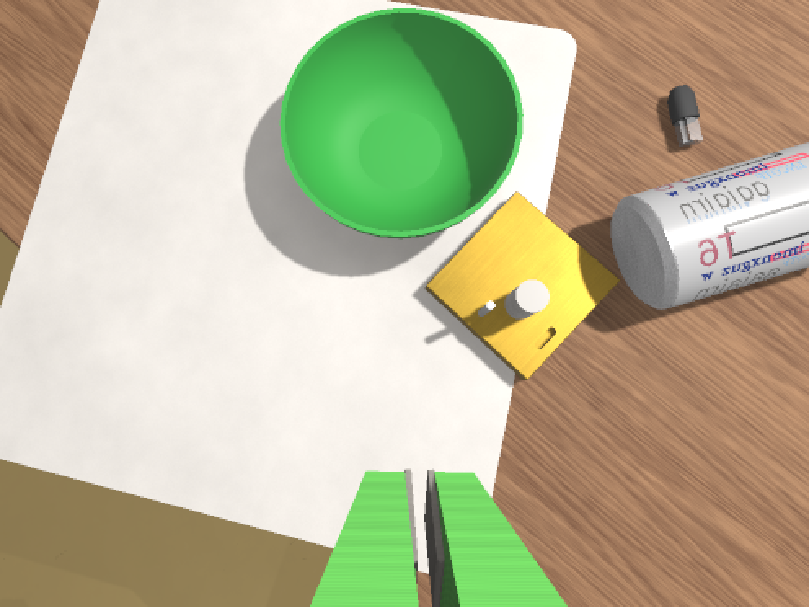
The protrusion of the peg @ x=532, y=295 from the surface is 37mm.
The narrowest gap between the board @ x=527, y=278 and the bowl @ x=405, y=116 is 17mm.
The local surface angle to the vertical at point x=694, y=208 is 68°.
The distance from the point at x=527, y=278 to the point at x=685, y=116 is 141mm.
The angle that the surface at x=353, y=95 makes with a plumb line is 48°.
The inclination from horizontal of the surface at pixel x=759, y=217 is 4°.
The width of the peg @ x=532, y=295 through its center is 18mm.
